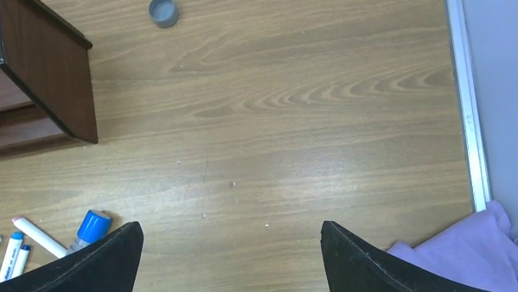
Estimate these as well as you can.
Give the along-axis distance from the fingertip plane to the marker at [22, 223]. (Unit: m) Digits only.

0.145

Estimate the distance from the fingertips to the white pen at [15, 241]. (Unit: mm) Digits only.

371

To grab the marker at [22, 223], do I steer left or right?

left

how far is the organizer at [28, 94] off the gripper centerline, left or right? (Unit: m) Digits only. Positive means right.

-0.190

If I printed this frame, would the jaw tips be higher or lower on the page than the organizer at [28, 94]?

lower

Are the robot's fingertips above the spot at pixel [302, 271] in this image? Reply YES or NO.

YES

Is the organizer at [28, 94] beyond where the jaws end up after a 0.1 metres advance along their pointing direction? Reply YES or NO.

YES

